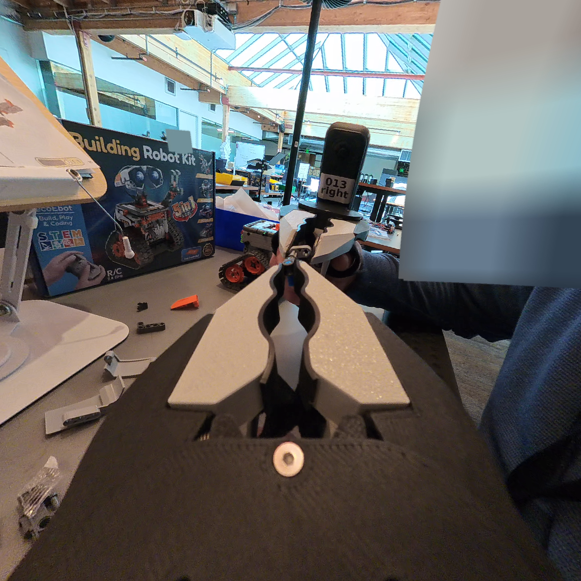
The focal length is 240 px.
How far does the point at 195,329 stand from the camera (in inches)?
3.42

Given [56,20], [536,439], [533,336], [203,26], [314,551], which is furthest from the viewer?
[56,20]

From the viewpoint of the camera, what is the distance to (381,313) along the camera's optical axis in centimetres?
46.9

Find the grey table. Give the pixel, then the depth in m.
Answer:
(195,283), 0.455 m

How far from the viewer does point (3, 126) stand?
0.21 meters

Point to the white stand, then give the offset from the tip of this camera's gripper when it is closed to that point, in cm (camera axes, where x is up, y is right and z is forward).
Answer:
[47,346], offset (-7.6, -25.9, 10.9)

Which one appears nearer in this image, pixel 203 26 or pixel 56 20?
pixel 203 26

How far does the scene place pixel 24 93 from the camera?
26.1cm

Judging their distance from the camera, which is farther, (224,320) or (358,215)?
(358,215)

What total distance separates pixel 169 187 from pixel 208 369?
0.47 m

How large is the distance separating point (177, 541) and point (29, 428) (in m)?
0.25

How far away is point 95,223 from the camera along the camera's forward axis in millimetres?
358

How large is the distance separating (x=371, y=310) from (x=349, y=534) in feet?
1.51

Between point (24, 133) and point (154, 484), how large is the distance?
0.34 m

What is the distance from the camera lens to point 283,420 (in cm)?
22.0

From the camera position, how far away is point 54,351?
0.843ft

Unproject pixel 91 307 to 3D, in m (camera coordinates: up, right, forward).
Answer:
(-0.024, -0.277, 0.339)

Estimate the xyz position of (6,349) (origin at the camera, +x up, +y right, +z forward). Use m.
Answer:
(-0.057, -0.279, 0.239)

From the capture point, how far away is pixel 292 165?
1593mm
